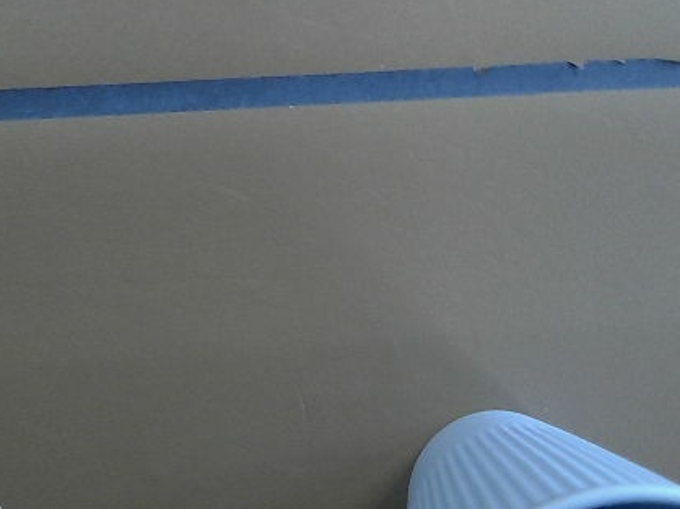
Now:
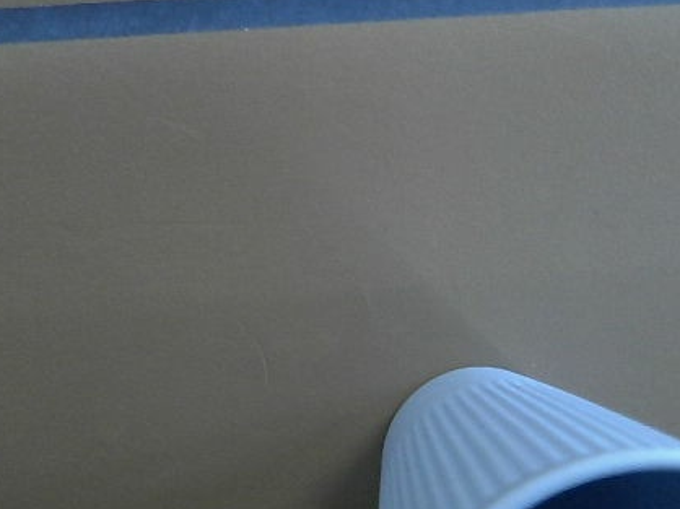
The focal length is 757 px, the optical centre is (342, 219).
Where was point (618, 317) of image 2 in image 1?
[622, 367]
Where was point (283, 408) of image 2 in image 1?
[319, 447]
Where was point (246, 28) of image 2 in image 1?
[290, 105]
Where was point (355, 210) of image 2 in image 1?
[385, 267]
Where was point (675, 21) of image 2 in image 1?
[670, 103]
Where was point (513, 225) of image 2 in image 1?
[527, 282]
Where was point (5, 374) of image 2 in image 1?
[68, 414]
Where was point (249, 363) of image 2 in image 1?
[288, 405]
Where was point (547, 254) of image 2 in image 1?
[557, 309]
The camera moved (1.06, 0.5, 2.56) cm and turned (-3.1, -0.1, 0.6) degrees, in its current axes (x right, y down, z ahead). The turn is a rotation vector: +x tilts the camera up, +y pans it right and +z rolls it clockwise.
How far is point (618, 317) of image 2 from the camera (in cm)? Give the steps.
Match in image 1: (622, 367)
Lens distortion: small
With the camera's turn undone = (622, 367) rotated by (3.1, 0.1, -0.6) degrees = (622, 322)
Shift in y = 322 - 317 = 5 px, too small to triangulate
Depth ≈ 22.1 cm
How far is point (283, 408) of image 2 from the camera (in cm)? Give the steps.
Match in image 1: (319, 447)
Lens distortion: small
With the camera's turn undone = (319, 447) rotated by (3.1, 0.1, -0.6) degrees = (323, 403)
Shift in x = 323 - 283 = 40 px
Pixels from centre = 323 - 342 = -19 px
Depth = (focal length * move right - pixels from centre * move ahead) / shift = (757 * 1.06 - (-19) * 2.56) / 40 = (802.42 - (-48.64)) / 40 = 851.06 / 40 = 21.3 cm
